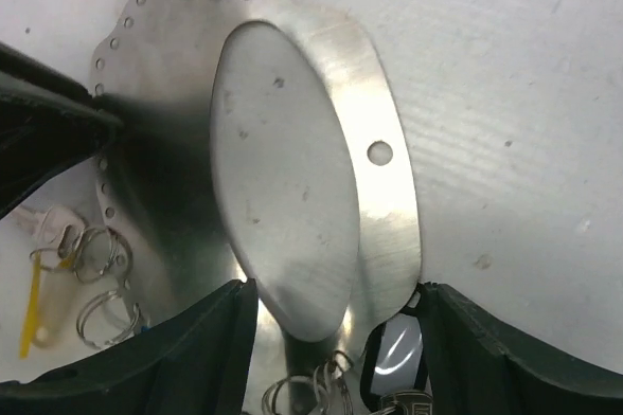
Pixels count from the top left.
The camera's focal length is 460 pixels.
1. Moving sideways, through which edge could the yellow-tagged key at pixel x=33, y=310 leave the frame after the shorter trip: left or right?
left
2. If this photo were rotated 180 degrees, would the black-tagged key at pixel x=394, y=354 end up to the right or left of the yellow-tagged key at pixel x=33, y=310?
left
